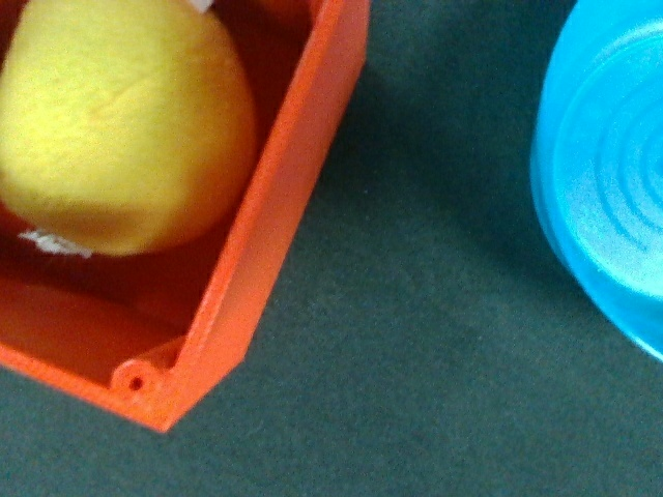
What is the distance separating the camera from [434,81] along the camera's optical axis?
19.4 centimetres

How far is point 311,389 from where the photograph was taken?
19.4cm

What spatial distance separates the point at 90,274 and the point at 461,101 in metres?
0.12

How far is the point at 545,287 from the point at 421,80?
0.07 metres

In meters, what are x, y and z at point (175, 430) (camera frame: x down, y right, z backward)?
(0.055, -0.048, -0.194)

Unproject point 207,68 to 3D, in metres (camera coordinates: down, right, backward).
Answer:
(-0.041, -0.028, -0.143)

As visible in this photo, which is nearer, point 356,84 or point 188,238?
point 188,238

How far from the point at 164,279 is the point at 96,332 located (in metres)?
0.04

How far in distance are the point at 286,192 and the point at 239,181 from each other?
2.2 cm

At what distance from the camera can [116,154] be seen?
0.442 ft

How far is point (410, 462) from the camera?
193mm

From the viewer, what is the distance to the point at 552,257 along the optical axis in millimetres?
192

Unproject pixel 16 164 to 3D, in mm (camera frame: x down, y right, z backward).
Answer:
(-18, -68, -137)

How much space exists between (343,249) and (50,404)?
0.334 feet

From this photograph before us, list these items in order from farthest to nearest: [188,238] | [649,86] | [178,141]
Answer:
[649,86] → [188,238] → [178,141]

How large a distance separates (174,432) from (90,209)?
8.4 cm

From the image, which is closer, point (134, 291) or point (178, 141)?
point (178, 141)

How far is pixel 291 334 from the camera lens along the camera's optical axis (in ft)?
0.64

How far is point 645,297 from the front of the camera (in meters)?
0.19

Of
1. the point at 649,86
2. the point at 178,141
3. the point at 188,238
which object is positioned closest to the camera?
the point at 178,141

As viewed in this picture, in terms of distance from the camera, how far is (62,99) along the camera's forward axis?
132 millimetres

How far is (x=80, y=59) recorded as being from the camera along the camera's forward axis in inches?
5.20
